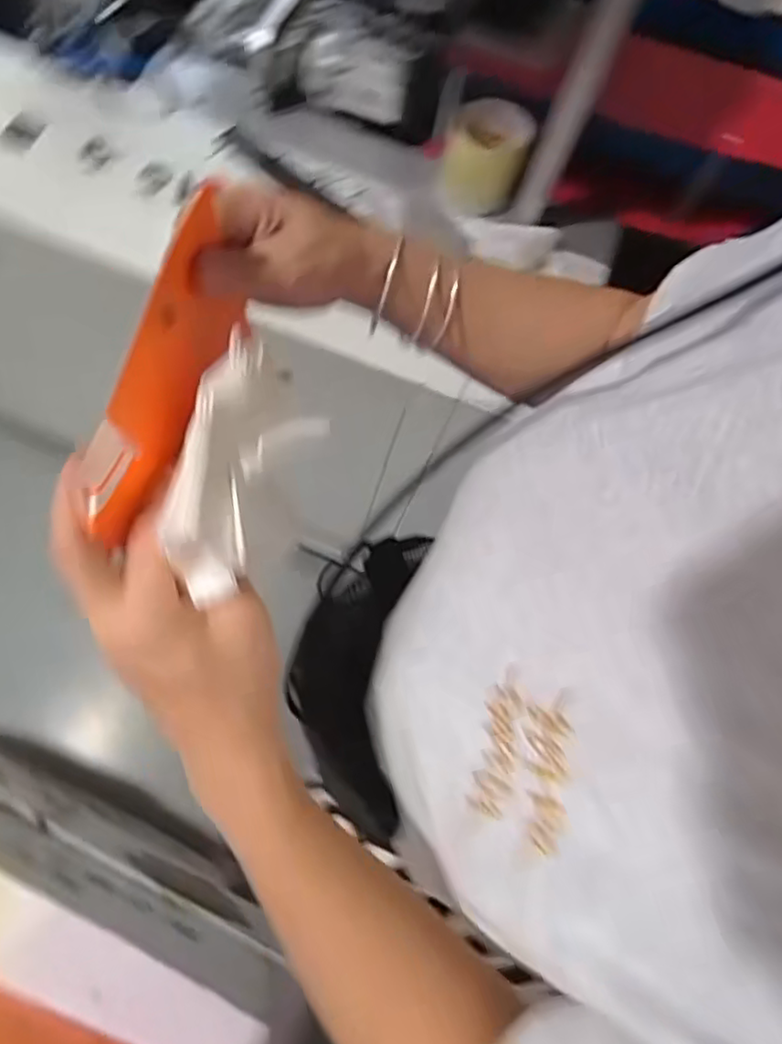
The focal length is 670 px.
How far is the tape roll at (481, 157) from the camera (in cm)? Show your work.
Opposite edges: (487, 98), (487, 216)
Physical size ≈ 13.5 cm
Size in pixels = 216 - 98 = 118 px
Distance = focal length × physical size / size in pixels = 670 × 13.5 / 118 = 76.7 cm
